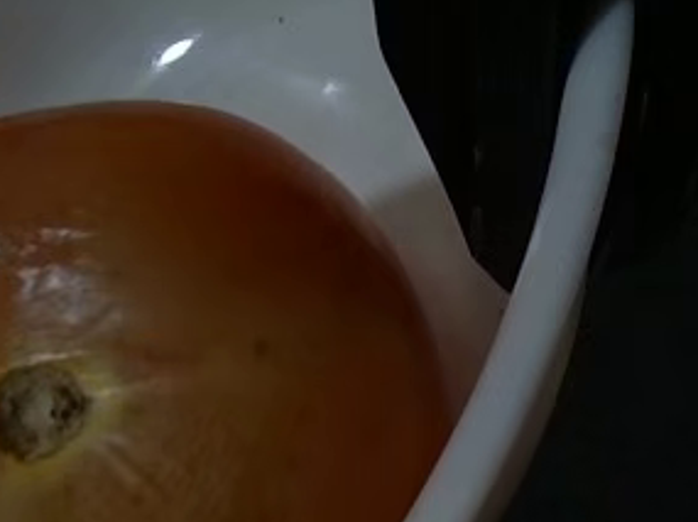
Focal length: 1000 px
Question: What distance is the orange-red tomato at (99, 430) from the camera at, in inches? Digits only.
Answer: 3.9

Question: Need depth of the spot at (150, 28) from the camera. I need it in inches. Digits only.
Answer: 6.9

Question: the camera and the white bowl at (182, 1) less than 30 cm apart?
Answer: Yes

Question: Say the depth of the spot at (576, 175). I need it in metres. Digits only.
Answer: 0.070

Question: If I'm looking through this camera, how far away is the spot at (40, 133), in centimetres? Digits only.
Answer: 11.7

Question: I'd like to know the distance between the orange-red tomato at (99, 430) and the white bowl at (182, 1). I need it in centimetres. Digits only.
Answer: 9.4

